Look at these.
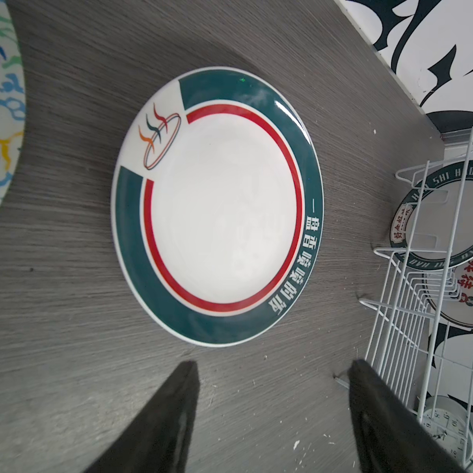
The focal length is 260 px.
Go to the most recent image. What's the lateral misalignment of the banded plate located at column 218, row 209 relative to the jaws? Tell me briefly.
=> Close to 4.0 centimeters to the left.
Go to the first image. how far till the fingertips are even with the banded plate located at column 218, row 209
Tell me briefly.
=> 13.5 centimeters forward.
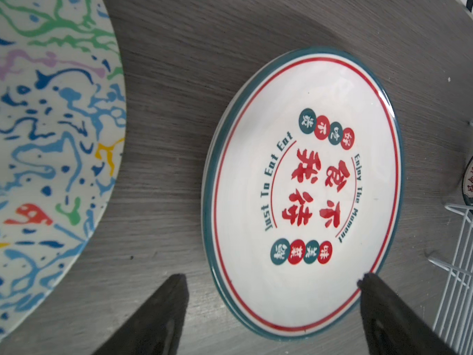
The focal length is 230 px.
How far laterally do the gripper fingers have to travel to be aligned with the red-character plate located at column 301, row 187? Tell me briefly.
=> Close to 2.6 centimeters to the right.
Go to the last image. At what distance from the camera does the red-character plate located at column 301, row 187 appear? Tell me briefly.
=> That's 18.3 centimeters.
